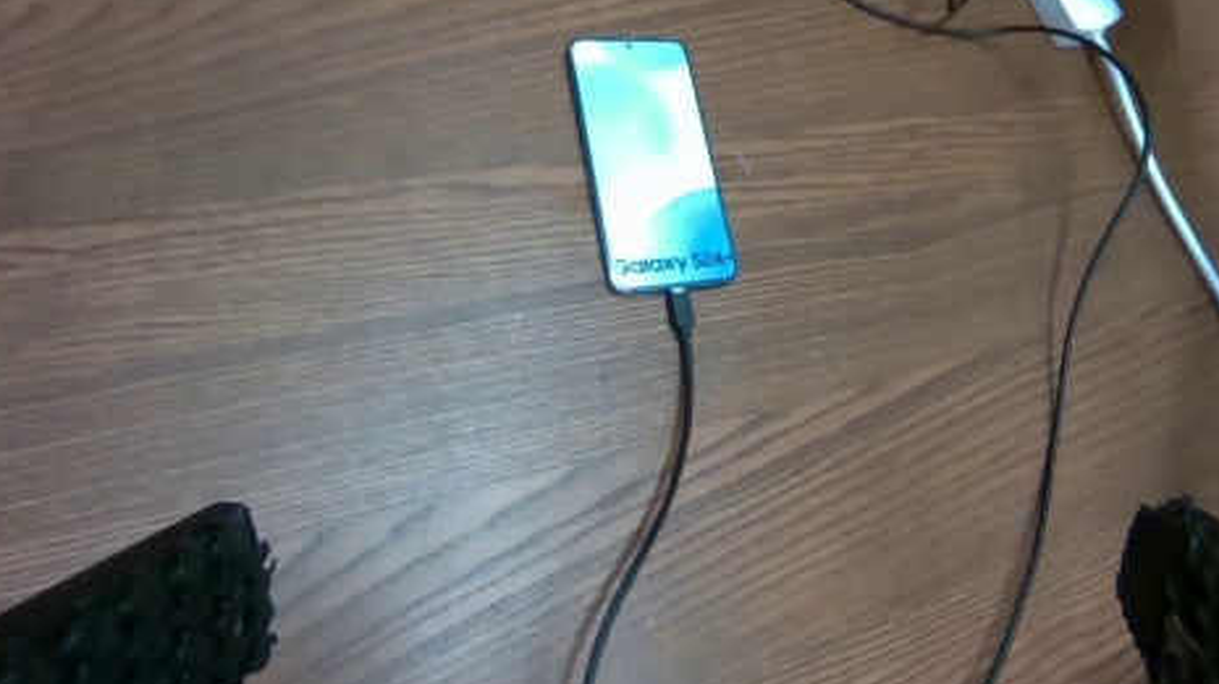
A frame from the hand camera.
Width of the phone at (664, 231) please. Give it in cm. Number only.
7.5
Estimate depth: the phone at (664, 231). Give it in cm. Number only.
47.6
